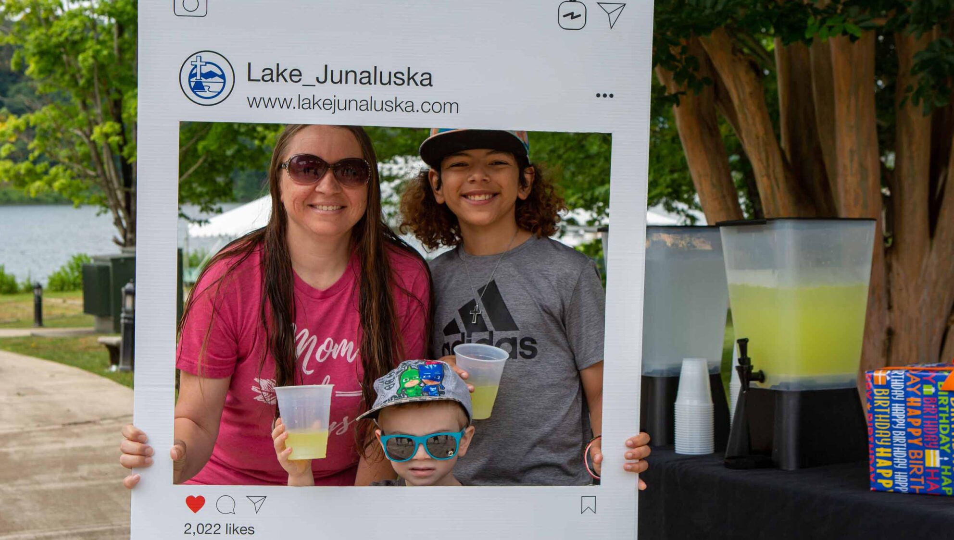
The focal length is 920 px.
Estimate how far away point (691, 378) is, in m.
3.252
